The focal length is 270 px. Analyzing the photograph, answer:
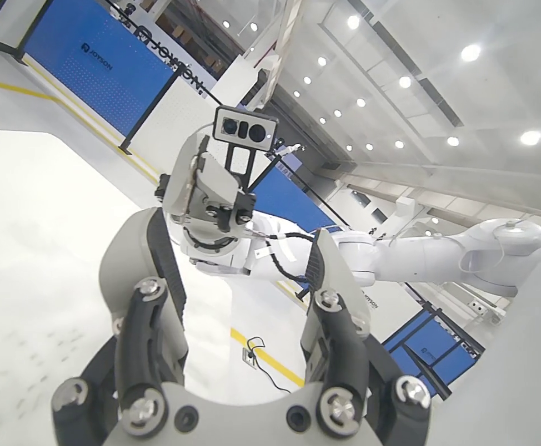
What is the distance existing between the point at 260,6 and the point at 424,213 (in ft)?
17.382

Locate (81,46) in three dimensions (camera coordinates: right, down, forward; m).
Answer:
(-2.020, -1.906, 2.670)

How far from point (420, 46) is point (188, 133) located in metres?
3.294

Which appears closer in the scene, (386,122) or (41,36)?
(41,36)

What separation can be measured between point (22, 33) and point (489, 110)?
5772 millimetres

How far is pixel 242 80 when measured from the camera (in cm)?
527.2

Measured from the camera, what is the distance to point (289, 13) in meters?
4.197

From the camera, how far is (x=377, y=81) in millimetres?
4805

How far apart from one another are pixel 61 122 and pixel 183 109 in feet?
4.001

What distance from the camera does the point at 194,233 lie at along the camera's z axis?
0.268 m

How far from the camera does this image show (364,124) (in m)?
6.003

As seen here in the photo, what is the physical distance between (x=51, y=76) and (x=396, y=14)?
4.272 metres

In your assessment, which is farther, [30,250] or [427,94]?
[427,94]

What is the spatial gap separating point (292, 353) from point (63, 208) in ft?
7.739

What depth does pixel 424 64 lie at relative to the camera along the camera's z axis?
3842 millimetres

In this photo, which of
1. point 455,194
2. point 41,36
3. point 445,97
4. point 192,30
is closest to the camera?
point 41,36

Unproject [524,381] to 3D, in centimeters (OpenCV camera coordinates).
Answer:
(29.6, 18.4, 29.6)

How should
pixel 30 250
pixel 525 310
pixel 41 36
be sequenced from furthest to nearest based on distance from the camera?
pixel 41 36 > pixel 525 310 > pixel 30 250

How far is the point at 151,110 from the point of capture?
295.2 centimetres

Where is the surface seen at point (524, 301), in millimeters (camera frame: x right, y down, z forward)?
(345, 106, 360)

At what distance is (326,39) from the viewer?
4.744 metres

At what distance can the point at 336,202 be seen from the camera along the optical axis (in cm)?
634.2
